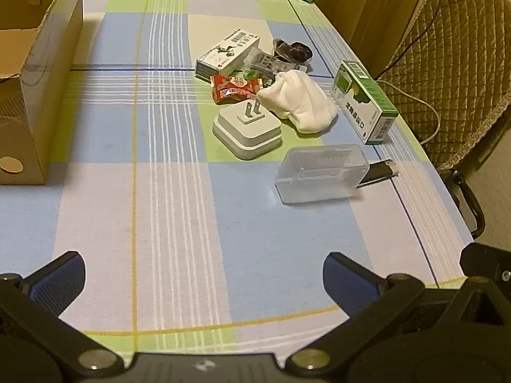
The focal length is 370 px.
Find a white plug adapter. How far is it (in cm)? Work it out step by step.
Pixel: (247, 132)
Edge pixels: (224, 105), (269, 150)
Span in the image = sqrt((269 - 224)**2 + (150 - 105)**2) = 64 px
True span ~ 7.1 cm
Distance from the camera = focal length * true span / span in the image = 370 * 7.1 / 64 = 41.0 cm
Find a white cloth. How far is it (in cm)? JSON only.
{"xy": [300, 101], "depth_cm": 42.6}
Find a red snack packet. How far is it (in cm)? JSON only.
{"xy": [235, 87], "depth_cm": 45.4}
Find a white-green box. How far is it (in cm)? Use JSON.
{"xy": [227, 52], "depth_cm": 49.2}
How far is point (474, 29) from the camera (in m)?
0.686
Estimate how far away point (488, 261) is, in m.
0.149
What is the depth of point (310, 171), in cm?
35.1
